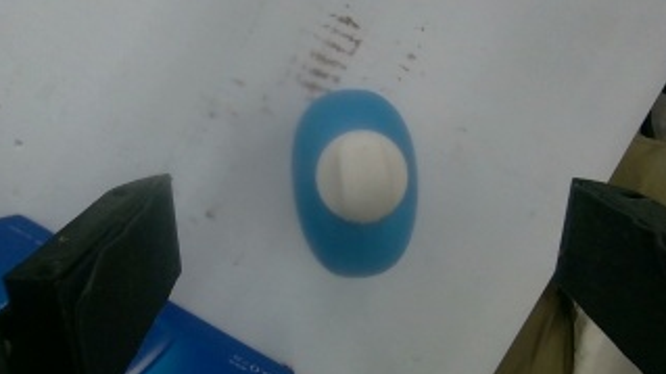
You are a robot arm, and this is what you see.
The depth of the white cap is 15.3 cm.
A gripper closing on the white cap needs an opening of about 3.2 cm.
